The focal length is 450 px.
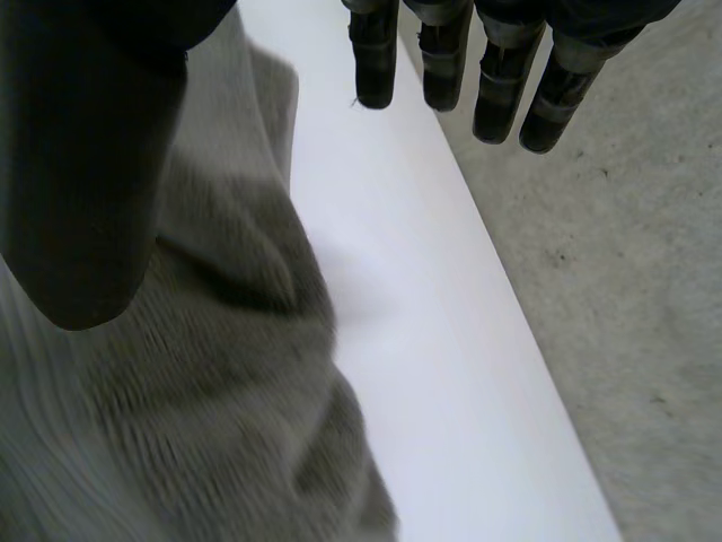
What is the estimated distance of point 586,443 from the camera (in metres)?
0.570

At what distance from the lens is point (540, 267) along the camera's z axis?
0.601 meters

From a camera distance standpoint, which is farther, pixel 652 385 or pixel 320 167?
pixel 652 385

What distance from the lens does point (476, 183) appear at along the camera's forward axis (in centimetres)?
65.5

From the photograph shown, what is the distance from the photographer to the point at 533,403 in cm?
52.1

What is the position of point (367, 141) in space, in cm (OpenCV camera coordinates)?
(1.1, -13.2, 46.8)

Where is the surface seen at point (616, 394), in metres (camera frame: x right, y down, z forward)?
(0.323, 0.158, 0.549)

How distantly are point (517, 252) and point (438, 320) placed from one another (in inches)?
9.81

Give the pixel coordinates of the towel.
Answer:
[225,396]

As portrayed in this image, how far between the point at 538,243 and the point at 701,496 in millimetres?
341

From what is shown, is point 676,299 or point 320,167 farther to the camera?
point 676,299

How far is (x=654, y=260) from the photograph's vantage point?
0.522m

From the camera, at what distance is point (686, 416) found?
50.5 centimetres

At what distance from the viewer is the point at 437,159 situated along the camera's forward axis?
0.607 meters

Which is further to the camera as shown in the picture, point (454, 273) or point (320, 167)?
point (454, 273)

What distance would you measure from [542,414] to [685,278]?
8.92 inches

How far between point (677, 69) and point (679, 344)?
31.7 cm

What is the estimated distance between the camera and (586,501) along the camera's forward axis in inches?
20.35
